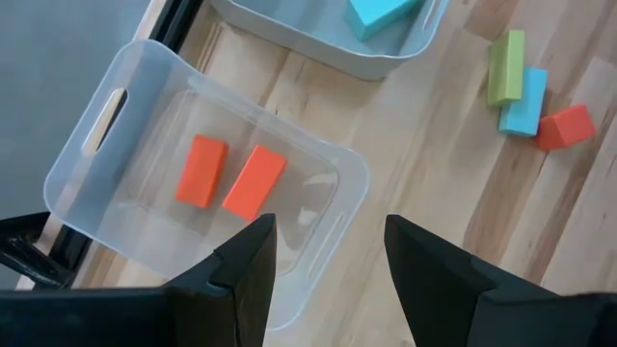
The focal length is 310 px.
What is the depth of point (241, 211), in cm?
25.9
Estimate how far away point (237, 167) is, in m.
0.293
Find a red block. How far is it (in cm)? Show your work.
Pixel: (566, 126)
Edges: (556, 111), (570, 145)
Apparent size = sqrt((570 - 556)^2 + (145 - 111)^2) = 37 px
Actual size ≈ 3.2 cm
Depth = focal length * actual size / apparent size = 310 * 3.2 / 37 = 26.8 cm
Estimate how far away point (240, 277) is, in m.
0.066
